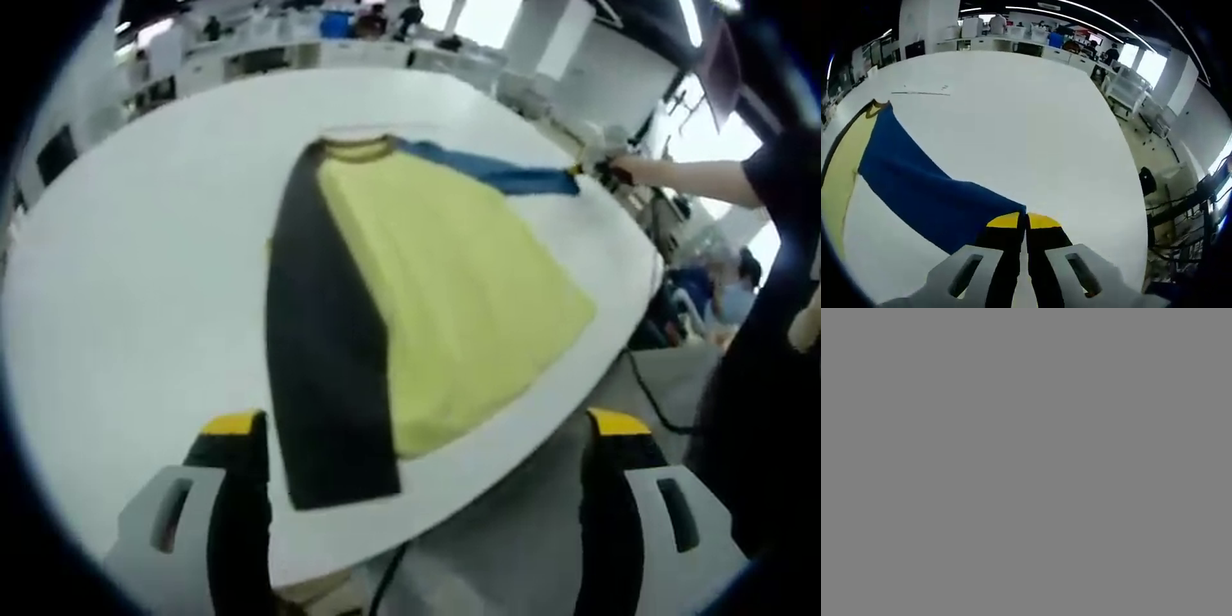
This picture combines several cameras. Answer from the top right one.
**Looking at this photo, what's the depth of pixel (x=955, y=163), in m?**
Around 0.164 meters.

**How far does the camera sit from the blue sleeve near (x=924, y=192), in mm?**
Somewhere near 123 millimeters.

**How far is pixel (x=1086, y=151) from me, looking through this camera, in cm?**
I'd say 21.7 centimeters.

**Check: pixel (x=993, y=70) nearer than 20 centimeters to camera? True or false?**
false

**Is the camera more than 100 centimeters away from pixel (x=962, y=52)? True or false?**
false

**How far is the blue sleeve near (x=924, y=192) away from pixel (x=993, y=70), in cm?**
~43.0 centimeters

